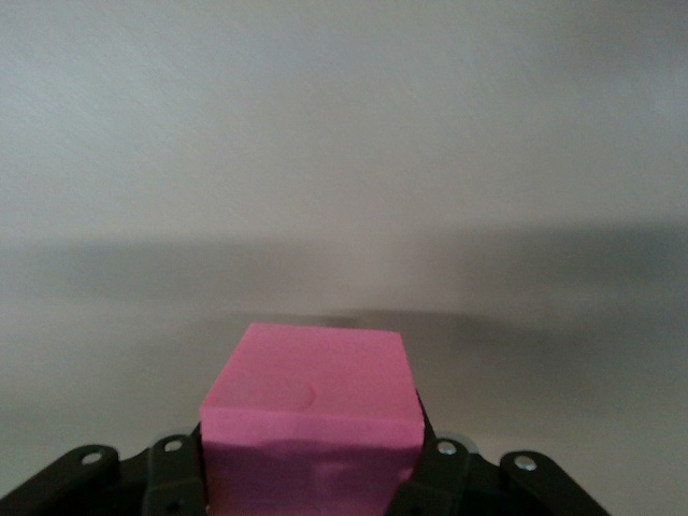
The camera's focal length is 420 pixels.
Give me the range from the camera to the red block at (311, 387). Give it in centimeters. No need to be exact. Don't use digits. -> Thirteen centimetres
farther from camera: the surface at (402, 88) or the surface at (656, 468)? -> The surface at (656, 468)
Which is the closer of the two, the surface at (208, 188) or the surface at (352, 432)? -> The surface at (352, 432)
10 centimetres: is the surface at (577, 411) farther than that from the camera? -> Yep
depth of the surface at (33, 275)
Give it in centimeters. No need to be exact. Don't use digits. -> Twenty-one centimetres
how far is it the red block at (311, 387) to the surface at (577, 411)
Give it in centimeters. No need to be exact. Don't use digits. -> Seventeen centimetres
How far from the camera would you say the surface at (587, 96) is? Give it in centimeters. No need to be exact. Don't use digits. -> Nineteen centimetres
